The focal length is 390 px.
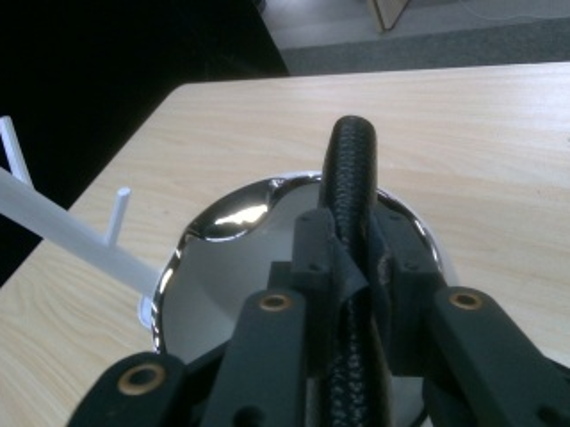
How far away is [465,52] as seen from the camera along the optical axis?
4.941ft

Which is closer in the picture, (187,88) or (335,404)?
(335,404)

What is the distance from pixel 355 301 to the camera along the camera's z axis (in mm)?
90

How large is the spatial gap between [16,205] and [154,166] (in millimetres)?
269

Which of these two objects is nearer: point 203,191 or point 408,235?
point 408,235

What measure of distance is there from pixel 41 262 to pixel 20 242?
0.407 metres

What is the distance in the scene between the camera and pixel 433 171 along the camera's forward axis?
0.286 m

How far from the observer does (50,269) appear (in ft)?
1.499

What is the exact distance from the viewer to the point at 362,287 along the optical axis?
91 millimetres

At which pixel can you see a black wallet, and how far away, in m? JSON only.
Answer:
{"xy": [350, 161], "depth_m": 0.144}

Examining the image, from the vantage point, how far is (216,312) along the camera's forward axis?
0.638 feet

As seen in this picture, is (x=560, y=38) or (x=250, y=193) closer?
(x=250, y=193)

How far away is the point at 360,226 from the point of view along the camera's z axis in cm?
11.4

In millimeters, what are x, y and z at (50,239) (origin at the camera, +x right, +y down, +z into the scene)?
(-143, 16, 246)

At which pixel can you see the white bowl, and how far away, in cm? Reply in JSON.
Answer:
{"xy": [218, 217], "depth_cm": 16.7}

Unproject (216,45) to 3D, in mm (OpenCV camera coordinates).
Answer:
(-222, -551, 1280)

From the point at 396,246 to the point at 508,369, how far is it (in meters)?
0.035

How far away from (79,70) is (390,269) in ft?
3.488

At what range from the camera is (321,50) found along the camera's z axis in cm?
203.4
